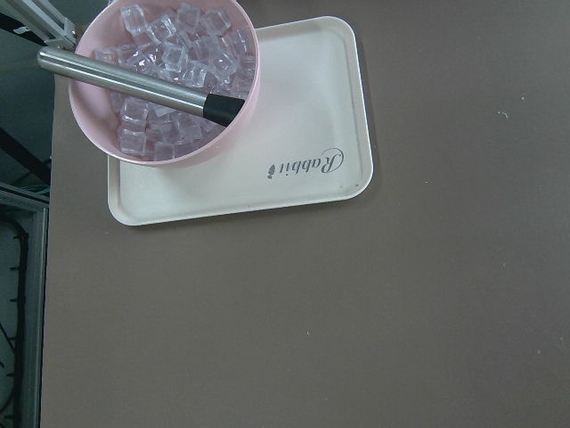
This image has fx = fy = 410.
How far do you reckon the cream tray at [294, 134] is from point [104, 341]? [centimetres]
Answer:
31.6 centimetres.
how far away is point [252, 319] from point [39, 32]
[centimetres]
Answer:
42.5 centimetres.
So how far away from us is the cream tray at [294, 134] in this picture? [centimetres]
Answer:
47.0 centimetres.
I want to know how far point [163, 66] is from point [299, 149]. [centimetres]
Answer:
16.9 centimetres.
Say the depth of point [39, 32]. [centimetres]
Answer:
49.6 centimetres.
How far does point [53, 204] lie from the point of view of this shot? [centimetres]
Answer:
50.2 centimetres.
